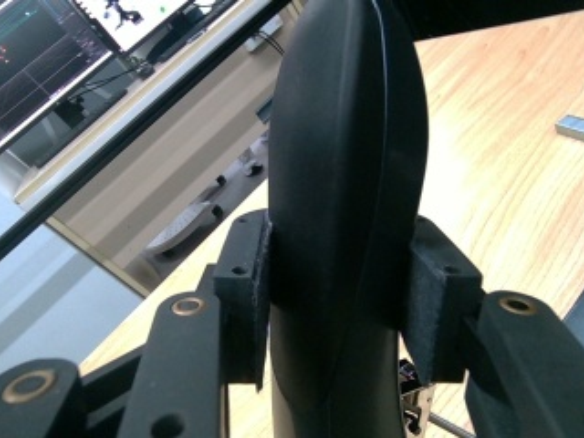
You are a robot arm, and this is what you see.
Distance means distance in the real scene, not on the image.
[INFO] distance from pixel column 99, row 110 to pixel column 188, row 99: 1.3 feet.
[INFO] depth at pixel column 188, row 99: 4.8 feet.
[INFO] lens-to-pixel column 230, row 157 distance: 5.3 feet.
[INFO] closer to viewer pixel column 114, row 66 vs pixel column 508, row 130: Pixel column 508, row 130.
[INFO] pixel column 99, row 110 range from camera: 5.0 feet.
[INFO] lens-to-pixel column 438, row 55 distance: 1.8 feet.
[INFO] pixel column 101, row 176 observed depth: 4.4 feet.
